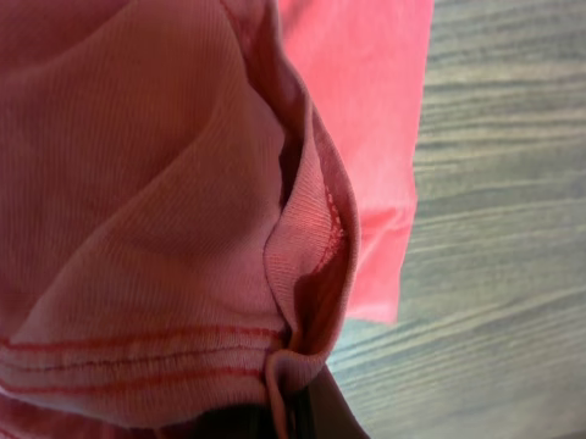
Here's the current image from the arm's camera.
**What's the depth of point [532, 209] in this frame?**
9.9 in

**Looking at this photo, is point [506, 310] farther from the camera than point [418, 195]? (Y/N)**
Y

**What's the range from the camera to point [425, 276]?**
10.2 in

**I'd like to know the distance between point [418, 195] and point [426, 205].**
0.4 in

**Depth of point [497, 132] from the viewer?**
8.8 in

